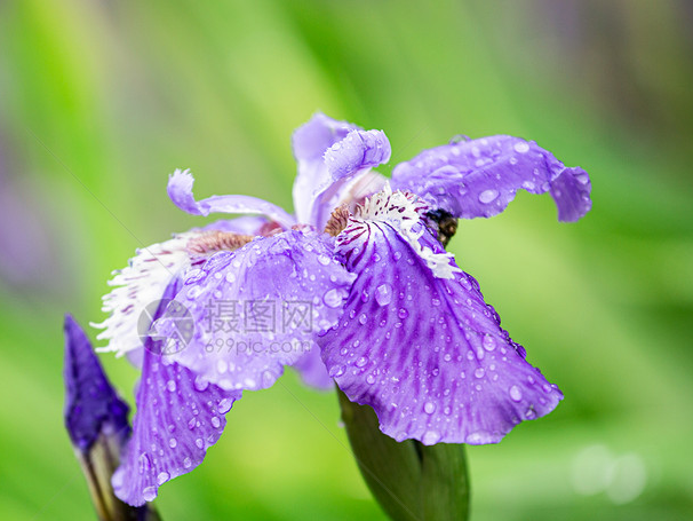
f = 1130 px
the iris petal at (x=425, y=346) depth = 19 cm
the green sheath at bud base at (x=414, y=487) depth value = 21 cm
